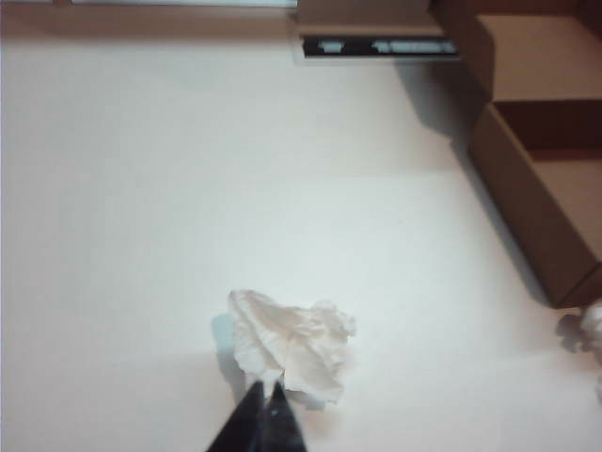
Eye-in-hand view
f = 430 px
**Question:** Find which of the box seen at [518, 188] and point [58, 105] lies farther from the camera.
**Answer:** point [58, 105]

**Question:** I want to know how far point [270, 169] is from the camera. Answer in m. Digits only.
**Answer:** 0.41

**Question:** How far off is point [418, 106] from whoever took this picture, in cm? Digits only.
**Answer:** 49

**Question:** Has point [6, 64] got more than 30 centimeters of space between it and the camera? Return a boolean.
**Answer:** True

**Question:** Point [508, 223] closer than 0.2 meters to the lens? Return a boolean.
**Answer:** False

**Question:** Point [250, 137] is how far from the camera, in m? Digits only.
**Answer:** 0.43

